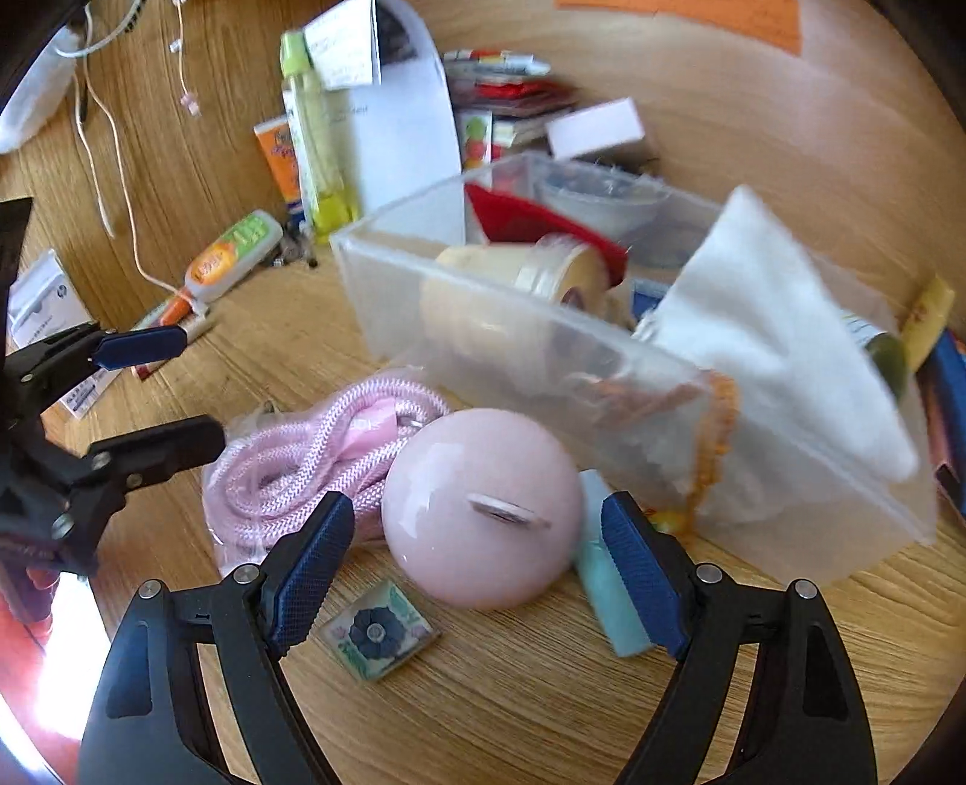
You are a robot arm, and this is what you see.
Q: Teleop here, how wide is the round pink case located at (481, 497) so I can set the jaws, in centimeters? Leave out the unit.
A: 5.7
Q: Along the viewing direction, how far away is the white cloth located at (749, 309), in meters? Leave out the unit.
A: 0.071
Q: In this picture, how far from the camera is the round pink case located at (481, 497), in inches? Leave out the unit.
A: 3.5
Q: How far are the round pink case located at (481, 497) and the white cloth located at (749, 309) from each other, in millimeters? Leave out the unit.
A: 82
